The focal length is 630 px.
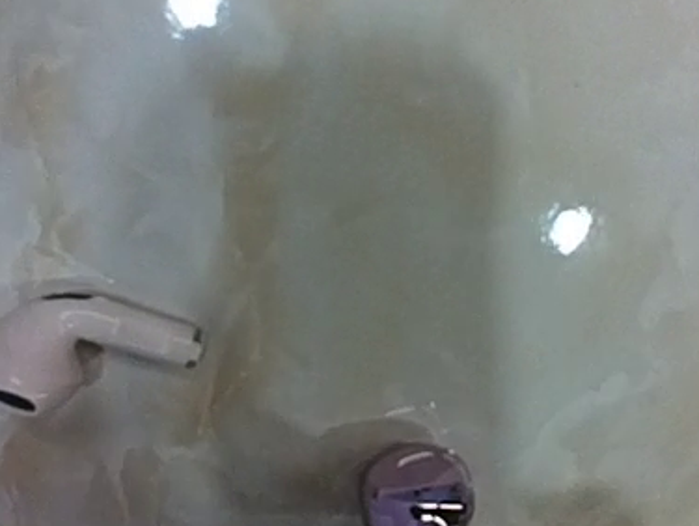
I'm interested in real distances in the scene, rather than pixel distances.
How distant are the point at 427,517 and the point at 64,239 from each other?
0.068m

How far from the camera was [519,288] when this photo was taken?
0.097m

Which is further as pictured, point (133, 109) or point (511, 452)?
point (511, 452)

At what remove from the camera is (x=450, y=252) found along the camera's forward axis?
0.094m

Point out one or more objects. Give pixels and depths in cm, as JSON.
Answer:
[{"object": "tabletop", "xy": [392, 84], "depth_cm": 8.7}]

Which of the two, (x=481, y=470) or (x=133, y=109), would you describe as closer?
(x=133, y=109)

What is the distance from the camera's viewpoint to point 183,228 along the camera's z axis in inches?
3.50

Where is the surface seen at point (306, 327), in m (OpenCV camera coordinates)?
(-0.006, 0.010, 0.095)

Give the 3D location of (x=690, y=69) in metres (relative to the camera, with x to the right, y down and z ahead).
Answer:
(0.056, -0.032, 0.090)

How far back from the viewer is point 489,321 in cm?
9.8

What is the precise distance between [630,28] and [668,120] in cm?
1.6

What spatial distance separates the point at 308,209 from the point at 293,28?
0.084ft

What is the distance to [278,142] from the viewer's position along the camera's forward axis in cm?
8.7

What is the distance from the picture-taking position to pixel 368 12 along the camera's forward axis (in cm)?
8.4

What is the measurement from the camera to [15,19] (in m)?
0.078

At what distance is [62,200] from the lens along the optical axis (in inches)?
3.38
